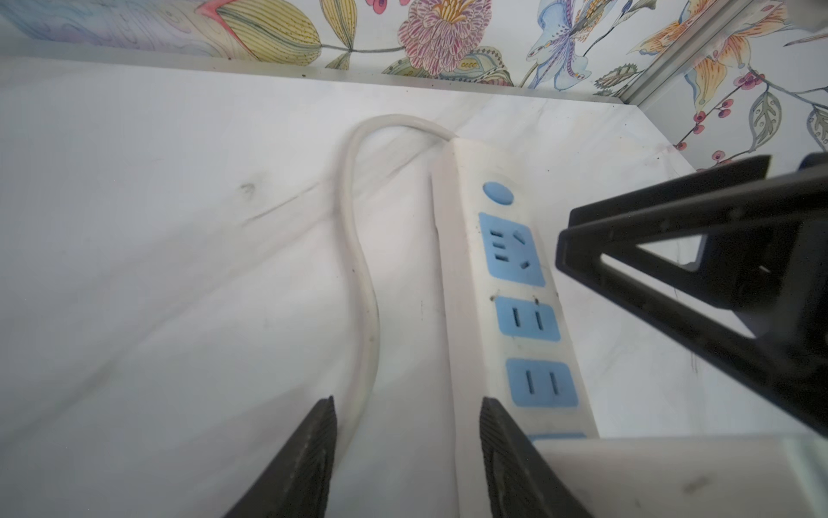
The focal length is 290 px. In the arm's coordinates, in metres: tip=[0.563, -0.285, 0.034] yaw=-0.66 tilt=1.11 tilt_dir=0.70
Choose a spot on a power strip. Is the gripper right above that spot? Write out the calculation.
Power strip: at (513, 362)
Spot straight below the gripper: (390, 423)
Error right in the image: about 0.036 m
Error up in the image: about 0.017 m
Image right, in the arm's axes = (cos(yaw), sin(yaw)) = (cos(-0.66), sin(-0.66)) = (0.790, -0.613)
Image up, in the arm's axes = (-sin(yaw), cos(yaw)) = (0.613, 0.790)
Move = error right * image right + error up * image up = 0.036 * (0.790, -0.613) + 0.017 * (0.613, 0.790) = (0.039, -0.009) m
Goal = tip + move = (0.563, -0.285) + (0.039, -0.009) = (0.602, -0.294) m
Distance to move = sqrt(0.039^2 + (-0.009)^2) = 0.040 m
Lined up (within 0.02 m)? 0.040 >= 0.02, so no
